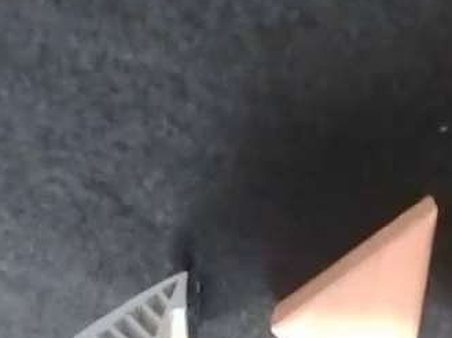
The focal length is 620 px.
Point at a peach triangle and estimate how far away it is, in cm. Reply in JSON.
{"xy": [362, 312], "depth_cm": 11.1}
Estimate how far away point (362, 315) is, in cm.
11.1
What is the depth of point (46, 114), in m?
0.106
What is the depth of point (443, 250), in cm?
10.6
